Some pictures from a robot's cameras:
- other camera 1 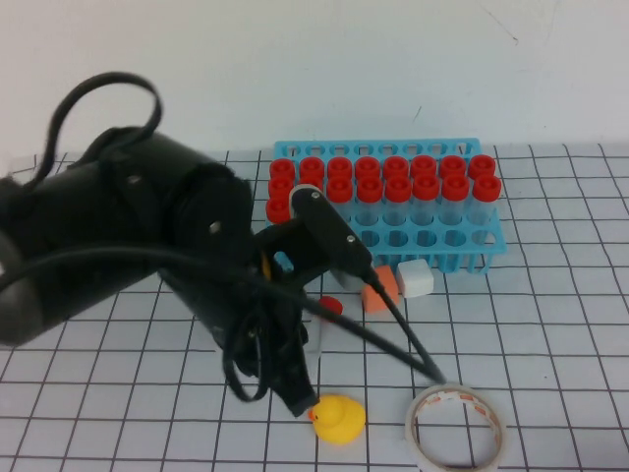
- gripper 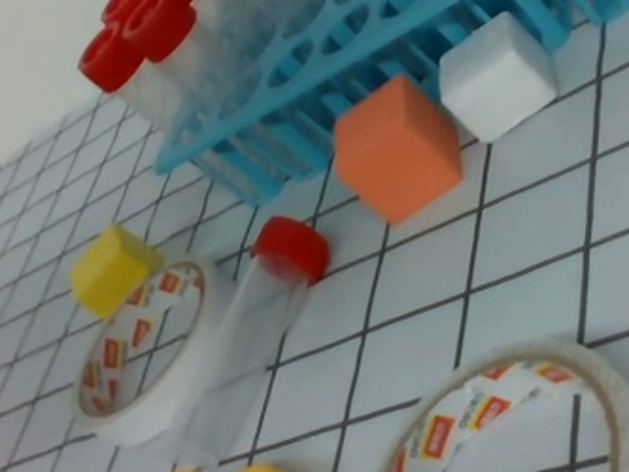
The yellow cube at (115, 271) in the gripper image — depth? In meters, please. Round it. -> 0.53
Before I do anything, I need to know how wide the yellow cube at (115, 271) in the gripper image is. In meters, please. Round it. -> 0.04
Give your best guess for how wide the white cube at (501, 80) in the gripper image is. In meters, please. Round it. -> 0.04
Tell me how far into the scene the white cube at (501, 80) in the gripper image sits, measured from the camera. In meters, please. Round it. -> 0.41
